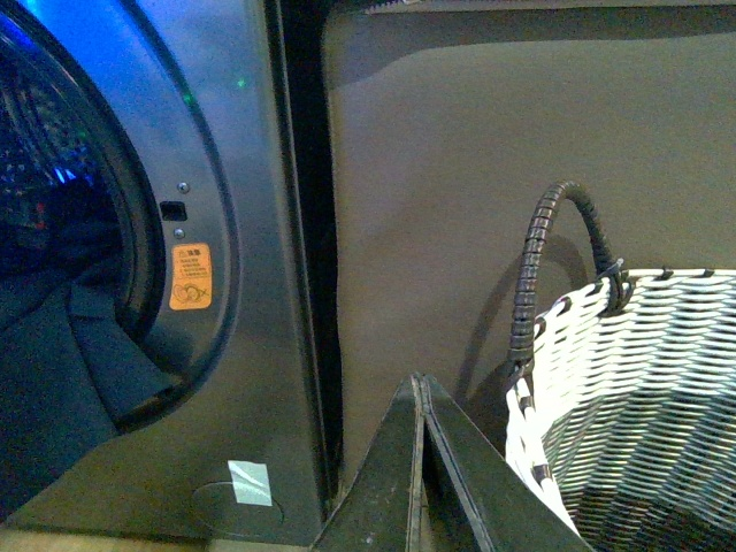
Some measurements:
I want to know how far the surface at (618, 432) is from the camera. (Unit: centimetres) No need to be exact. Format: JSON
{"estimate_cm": 43}
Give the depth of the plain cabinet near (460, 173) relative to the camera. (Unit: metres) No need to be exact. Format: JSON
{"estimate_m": 0.32}
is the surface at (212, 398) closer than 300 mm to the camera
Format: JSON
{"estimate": false}
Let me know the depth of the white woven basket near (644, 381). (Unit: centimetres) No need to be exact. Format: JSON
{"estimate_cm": 39}
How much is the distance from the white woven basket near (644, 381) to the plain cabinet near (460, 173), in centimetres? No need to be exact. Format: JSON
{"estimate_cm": 24}
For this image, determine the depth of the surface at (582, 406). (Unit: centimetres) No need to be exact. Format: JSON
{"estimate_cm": 38}
